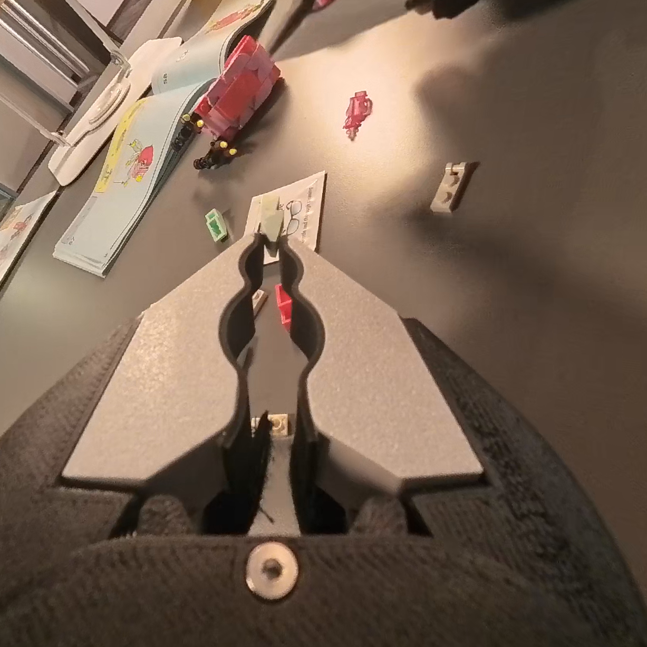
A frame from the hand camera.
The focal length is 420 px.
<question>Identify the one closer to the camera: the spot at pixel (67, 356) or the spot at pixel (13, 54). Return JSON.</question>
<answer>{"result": "spot at pixel (67, 356)"}</answer>
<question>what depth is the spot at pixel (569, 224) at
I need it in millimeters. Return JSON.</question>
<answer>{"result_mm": 147}</answer>
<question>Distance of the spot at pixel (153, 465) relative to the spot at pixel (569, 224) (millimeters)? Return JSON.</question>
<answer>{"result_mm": 145}</answer>
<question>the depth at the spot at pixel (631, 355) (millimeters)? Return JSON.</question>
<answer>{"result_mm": 126}</answer>
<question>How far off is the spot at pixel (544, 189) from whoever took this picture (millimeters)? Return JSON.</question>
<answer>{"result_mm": 157}</answer>
